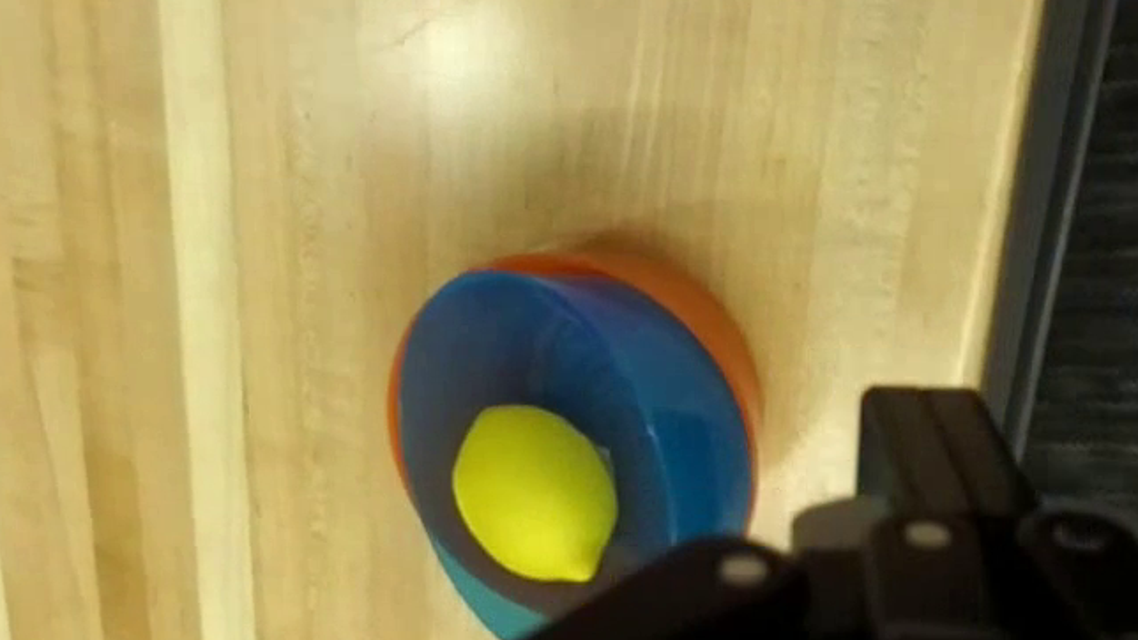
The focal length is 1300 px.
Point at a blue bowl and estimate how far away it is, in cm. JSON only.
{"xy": [660, 405], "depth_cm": 33.1}
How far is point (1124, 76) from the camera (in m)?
1.31
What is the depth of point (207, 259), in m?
0.47
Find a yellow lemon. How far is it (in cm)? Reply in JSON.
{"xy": [532, 492], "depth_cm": 38.1}
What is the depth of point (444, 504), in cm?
40.3
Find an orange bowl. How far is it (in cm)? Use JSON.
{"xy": [720, 322], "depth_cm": 38.6}
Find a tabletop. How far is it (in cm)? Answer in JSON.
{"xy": [714, 16], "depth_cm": 37.5}
